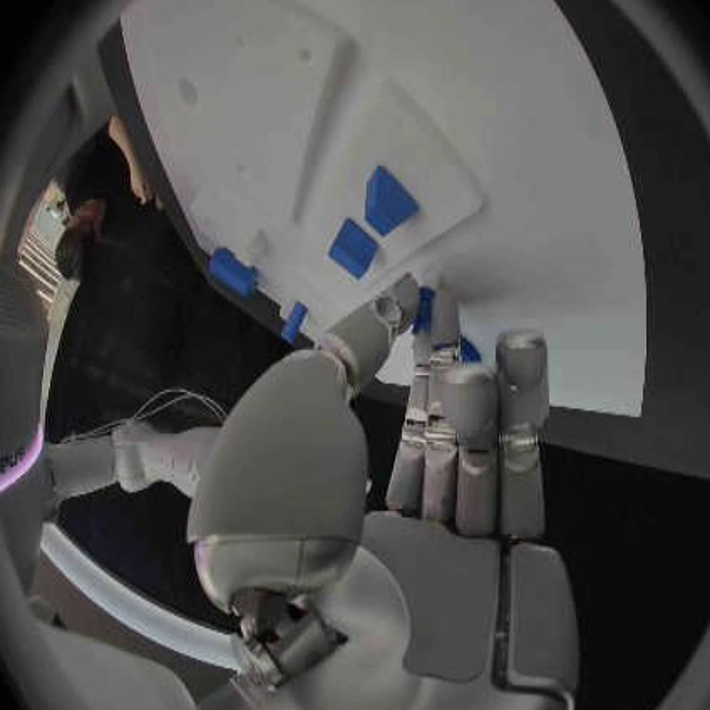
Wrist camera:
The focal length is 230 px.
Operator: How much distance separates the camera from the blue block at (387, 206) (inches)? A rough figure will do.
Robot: Approx. 3 inches.
